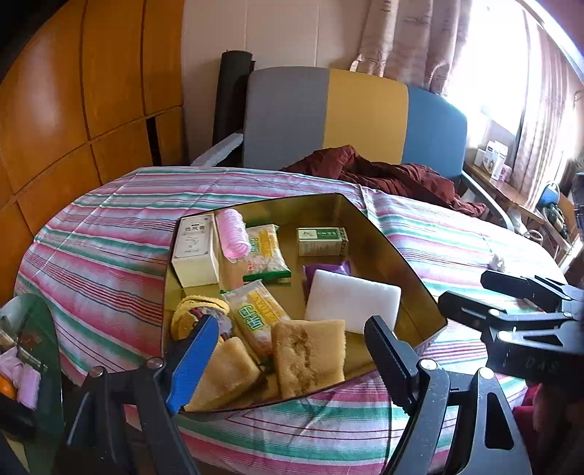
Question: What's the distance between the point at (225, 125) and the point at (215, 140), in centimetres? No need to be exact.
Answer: 11

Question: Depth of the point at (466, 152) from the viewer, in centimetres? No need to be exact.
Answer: 103

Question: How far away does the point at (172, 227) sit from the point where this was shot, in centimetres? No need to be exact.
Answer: 37

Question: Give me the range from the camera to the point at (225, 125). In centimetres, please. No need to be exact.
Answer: 97

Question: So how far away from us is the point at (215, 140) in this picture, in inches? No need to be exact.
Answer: 41

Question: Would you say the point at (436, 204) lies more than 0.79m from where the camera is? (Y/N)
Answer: N.

